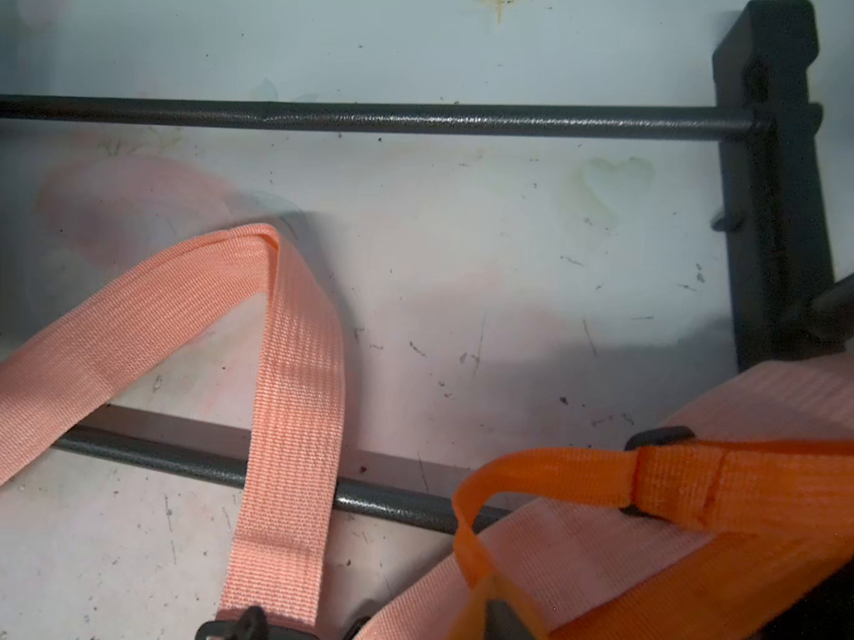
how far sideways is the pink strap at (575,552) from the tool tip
right by 7 cm

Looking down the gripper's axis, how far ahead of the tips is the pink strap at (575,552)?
~4 cm

